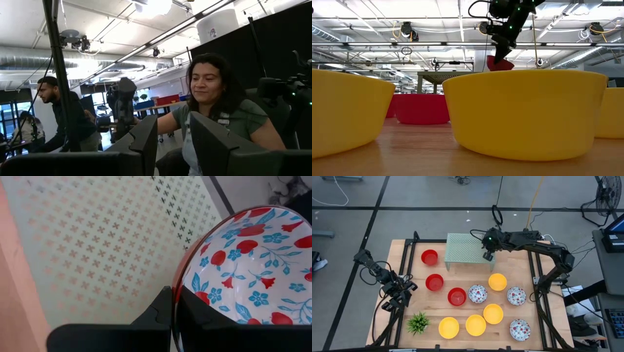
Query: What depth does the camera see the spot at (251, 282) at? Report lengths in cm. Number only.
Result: 14.4
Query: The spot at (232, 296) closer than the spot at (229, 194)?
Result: yes
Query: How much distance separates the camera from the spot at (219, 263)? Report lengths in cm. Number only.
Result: 13.7
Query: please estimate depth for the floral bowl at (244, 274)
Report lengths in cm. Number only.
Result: 14.4
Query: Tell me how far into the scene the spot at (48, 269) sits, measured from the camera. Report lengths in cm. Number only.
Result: 13.6
